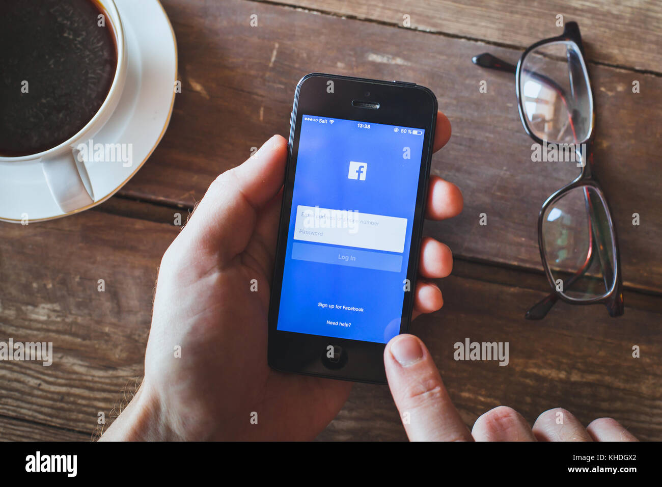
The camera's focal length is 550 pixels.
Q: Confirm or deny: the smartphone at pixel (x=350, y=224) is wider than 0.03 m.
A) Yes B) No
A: A
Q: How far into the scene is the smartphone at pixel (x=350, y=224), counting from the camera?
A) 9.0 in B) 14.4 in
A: A
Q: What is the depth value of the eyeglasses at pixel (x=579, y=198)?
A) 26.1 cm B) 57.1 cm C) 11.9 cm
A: A
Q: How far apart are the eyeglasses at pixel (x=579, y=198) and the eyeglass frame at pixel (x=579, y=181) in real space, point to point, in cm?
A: 1.0 cm
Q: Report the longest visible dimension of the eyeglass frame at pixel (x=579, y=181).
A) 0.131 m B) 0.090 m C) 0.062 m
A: A
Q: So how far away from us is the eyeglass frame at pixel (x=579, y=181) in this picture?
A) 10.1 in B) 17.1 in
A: A
